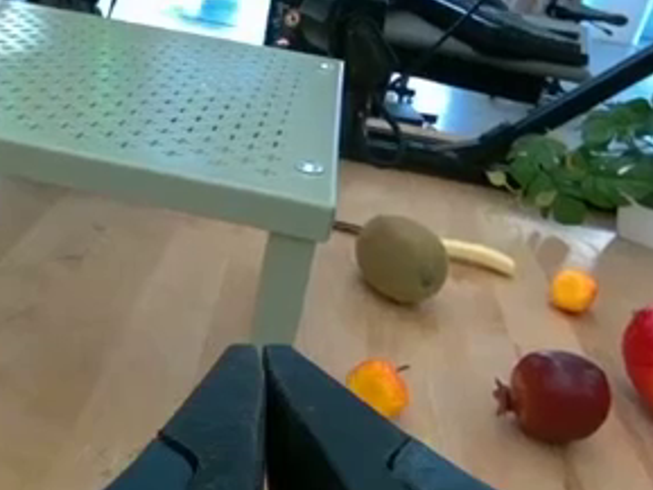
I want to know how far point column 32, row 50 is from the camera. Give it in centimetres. It's about 31.4 cm away.
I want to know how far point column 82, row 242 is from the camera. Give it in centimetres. It's about 47.3 cm away.
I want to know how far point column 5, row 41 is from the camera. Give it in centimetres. It's about 31.7 cm away.
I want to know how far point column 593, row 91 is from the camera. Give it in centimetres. It's about 74.6 cm away.
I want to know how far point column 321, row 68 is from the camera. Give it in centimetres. It's about 38.5 cm away.
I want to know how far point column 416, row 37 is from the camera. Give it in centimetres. It's about 109.6 cm away.
